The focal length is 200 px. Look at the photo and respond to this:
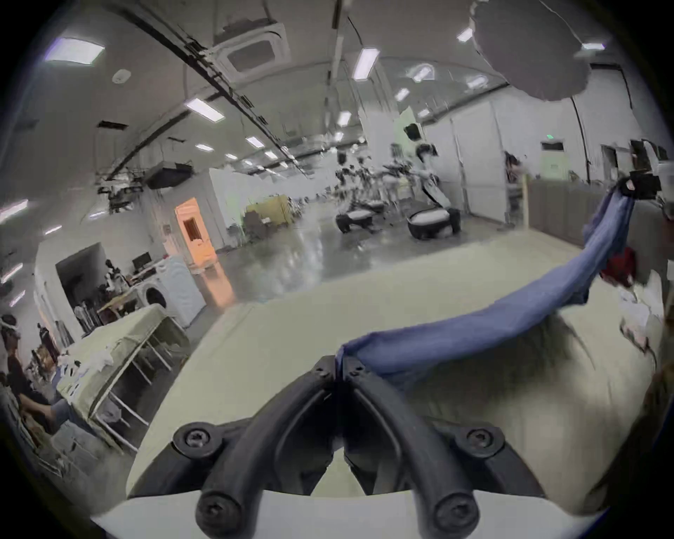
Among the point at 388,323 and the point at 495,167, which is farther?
the point at 495,167

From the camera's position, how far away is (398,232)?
3.056 m

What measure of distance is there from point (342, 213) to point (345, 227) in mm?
284

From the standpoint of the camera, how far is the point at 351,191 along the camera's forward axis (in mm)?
3543

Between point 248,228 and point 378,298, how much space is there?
6.467 meters

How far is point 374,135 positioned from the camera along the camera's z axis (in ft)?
15.812

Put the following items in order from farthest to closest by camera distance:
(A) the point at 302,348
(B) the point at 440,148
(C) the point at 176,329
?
(B) the point at 440,148
(C) the point at 176,329
(A) the point at 302,348

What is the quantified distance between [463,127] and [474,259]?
283.2cm

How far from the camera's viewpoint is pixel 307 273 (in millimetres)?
2563

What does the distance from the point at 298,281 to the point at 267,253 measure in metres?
2.213

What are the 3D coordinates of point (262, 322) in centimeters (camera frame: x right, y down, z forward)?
(-32.3, 22.5, 80.7)

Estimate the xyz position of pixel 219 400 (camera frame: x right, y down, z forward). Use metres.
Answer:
(-0.353, 0.389, 0.446)

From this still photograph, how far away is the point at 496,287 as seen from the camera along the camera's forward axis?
57.6 cm

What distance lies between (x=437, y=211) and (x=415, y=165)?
0.658 m

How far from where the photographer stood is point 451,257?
892mm

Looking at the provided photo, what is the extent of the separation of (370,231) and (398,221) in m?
0.621

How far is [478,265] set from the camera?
751 millimetres

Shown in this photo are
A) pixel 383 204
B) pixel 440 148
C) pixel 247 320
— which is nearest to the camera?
pixel 247 320

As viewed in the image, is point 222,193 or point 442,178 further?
point 222,193

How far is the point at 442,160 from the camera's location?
3.056 meters

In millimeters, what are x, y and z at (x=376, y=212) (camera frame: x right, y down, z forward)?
(933, -1394, 4592)

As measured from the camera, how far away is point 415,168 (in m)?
2.031

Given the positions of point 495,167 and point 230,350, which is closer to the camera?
point 230,350
